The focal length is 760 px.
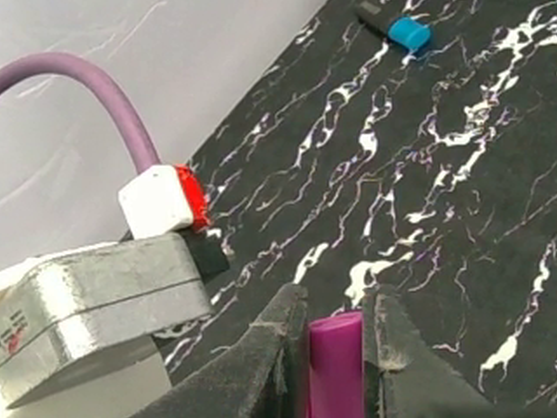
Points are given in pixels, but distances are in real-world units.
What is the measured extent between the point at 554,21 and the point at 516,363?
1.047 ft

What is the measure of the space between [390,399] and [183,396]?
0.025 m

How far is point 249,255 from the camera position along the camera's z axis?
0.618 m

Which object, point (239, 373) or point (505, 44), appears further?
point (505, 44)

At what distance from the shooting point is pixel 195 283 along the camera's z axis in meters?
0.191

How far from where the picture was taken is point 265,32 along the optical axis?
2.607ft

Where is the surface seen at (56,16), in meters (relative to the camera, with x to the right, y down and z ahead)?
(-0.184, -0.161, 0.662)

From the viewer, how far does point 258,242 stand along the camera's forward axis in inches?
24.42

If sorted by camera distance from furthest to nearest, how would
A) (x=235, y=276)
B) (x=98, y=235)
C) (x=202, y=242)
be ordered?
1. (x=98, y=235)
2. (x=235, y=276)
3. (x=202, y=242)

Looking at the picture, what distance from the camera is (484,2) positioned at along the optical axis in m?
0.678

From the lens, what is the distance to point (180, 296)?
0.186m

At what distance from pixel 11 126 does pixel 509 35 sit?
0.427m

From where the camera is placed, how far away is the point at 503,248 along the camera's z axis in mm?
501

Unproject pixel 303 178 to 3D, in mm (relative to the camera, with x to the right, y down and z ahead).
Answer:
(23, -26, 643)

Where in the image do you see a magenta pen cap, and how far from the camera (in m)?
[336, 406], 0.149 m

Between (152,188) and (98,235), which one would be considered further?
(98,235)

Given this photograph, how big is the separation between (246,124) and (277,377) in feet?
2.106

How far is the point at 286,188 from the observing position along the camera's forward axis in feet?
2.124
